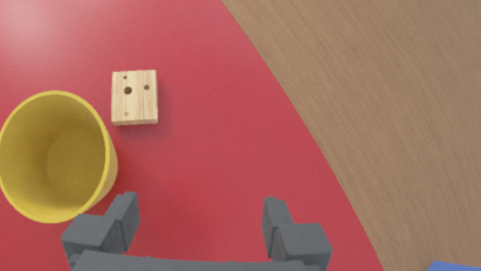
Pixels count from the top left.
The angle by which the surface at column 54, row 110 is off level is 83 deg.
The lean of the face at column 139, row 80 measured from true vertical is 89 deg.
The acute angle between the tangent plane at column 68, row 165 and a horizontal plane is 0 deg.
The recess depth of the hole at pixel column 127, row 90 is 0.7 inches.
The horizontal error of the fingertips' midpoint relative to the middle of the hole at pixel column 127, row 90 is 5.8 inches.
